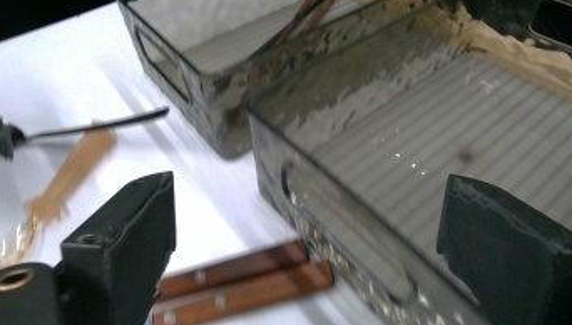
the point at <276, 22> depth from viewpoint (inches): 15.1
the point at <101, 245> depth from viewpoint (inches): 2.3
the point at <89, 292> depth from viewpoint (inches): 2.4
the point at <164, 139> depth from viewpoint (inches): 11.1
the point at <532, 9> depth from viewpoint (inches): 11.7
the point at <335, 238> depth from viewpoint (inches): 7.1
